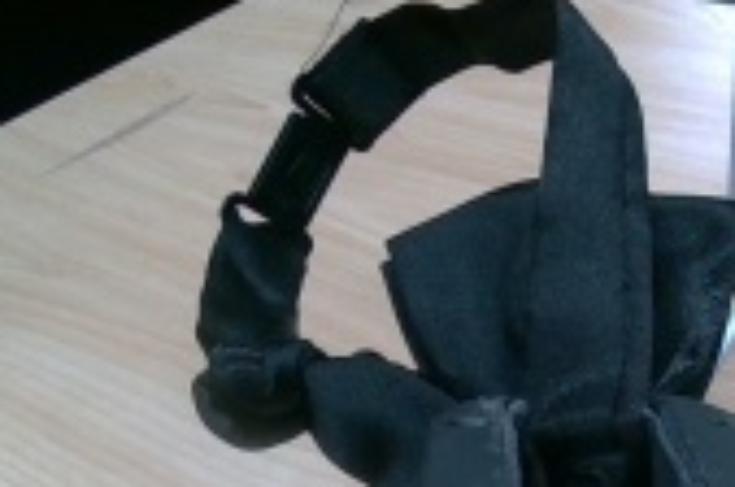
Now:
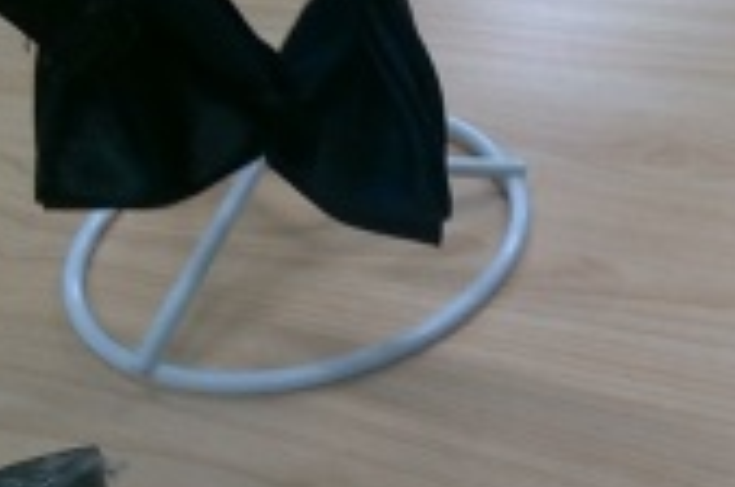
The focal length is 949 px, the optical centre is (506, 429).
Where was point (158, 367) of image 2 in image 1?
hidden
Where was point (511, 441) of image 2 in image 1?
out of view
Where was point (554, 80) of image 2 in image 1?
out of view
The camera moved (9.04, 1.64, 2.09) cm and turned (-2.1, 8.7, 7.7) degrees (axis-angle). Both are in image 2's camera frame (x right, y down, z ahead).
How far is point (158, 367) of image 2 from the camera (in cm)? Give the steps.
Same point in image 1: hidden, so can't triangulate
Estimated depth ~ 23.8 cm
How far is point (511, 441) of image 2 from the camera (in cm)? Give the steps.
Same point in image 1: out of view, so can't triangulate
Estimated depth ~ 21.9 cm
